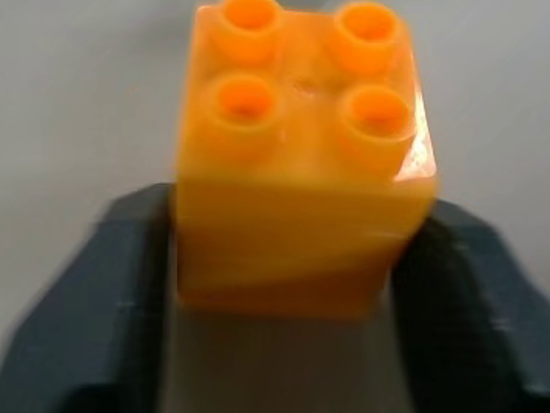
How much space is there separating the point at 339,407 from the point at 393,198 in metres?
0.03

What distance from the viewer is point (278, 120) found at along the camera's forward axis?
3.03 inches

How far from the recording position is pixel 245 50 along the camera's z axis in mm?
85

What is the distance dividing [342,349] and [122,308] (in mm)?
36

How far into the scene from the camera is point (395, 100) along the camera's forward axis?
8.0 cm

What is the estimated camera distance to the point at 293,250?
0.09 m

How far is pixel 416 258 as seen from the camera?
8.7 cm

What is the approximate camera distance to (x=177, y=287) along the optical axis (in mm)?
92

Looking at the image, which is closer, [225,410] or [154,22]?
[225,410]

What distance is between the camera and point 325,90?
0.282ft

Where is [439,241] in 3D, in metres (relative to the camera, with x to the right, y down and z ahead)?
(0.022, 0.004, 0.082)

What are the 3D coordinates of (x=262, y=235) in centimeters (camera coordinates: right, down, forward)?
(-0.2, 0.4, 8.5)

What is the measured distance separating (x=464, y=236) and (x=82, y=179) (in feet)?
0.21

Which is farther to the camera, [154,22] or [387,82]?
[154,22]

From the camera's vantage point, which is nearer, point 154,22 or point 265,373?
point 265,373

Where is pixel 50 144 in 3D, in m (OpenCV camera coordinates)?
(-0.043, -0.012, 0.114)

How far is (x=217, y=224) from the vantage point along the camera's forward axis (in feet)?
0.28

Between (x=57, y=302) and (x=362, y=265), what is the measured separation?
0.04m

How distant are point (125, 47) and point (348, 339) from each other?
83mm

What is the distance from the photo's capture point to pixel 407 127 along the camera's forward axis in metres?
0.08
